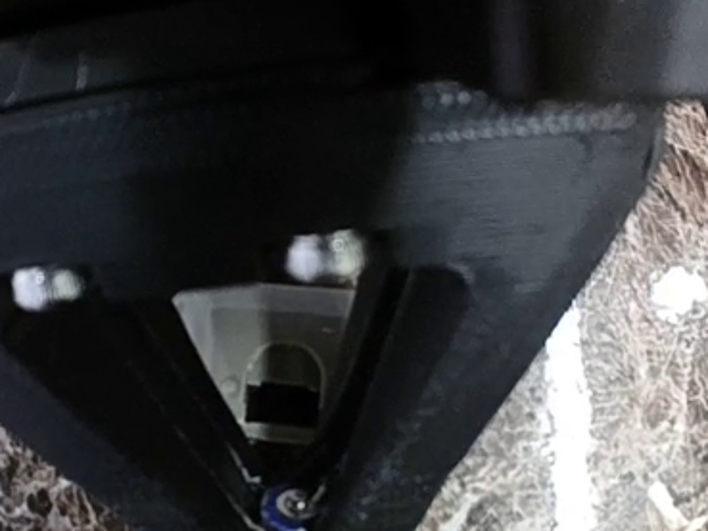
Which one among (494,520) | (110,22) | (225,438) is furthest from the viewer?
(494,520)

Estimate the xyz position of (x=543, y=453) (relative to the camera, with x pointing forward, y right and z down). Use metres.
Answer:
(0.120, 0.037, 0.036)

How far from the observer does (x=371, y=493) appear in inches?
2.56

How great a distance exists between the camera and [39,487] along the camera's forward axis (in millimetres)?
119

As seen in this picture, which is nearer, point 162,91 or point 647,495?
point 162,91

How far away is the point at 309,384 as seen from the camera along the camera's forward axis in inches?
4.17

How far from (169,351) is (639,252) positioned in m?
0.101

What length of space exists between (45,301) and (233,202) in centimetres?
1.6

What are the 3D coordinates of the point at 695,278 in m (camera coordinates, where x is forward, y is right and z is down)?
(0.130, 0.074, 0.002)

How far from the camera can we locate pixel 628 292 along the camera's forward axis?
5.10 inches

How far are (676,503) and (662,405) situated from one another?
0.020 metres

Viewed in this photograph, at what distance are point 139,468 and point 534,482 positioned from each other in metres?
0.084

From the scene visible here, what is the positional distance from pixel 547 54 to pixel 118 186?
2.6 cm

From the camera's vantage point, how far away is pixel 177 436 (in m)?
0.068

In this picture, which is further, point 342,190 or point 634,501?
point 634,501

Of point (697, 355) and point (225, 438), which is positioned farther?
point (697, 355)

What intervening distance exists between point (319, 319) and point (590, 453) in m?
0.060

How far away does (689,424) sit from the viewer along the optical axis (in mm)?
121

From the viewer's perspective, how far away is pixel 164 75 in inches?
1.38

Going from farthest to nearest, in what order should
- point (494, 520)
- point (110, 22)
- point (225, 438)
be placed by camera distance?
1. point (494, 520)
2. point (225, 438)
3. point (110, 22)

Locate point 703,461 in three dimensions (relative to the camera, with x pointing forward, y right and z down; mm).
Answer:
(119, 73, 39)

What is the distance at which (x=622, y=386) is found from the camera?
0.124m

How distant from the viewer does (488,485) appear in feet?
0.390
